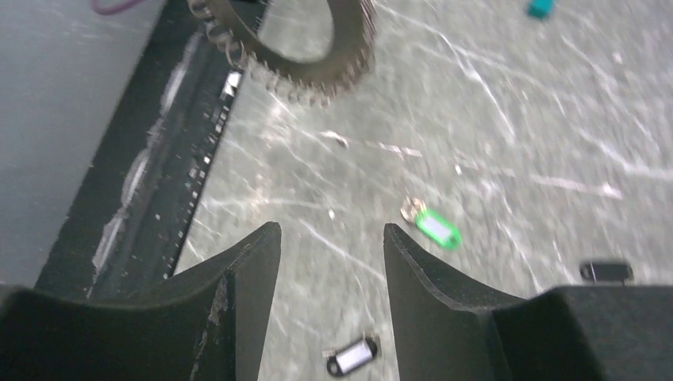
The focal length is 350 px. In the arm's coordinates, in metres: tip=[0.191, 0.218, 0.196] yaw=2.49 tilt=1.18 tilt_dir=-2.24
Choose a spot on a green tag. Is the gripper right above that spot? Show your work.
Green tag: at (433, 225)
Where the gripper would land: (330, 270)
Error right in the image ≈ 0.103 m
Error up in the image ≈ 0.042 m
Image right, in the arm's axes = (cos(yaw), sin(yaw)) = (cos(2.49), sin(2.49)) = (-0.795, 0.606)
Image up, in the arm's axes = (-sin(yaw), cos(yaw)) = (-0.606, -0.795)
Move = error right * image right + error up * image up = 0.103 * (-0.795, 0.606) + 0.042 * (-0.606, -0.795) = (-0.107, 0.029) m
Target = tip + move = (0.191, 0.218) + (-0.107, 0.029) = (0.084, 0.247) m
Distance to move = sqrt((-0.107)^2 + 0.029^2) = 0.111 m
Lined up (within 0.02 m)? 0.111 >= 0.02, so no
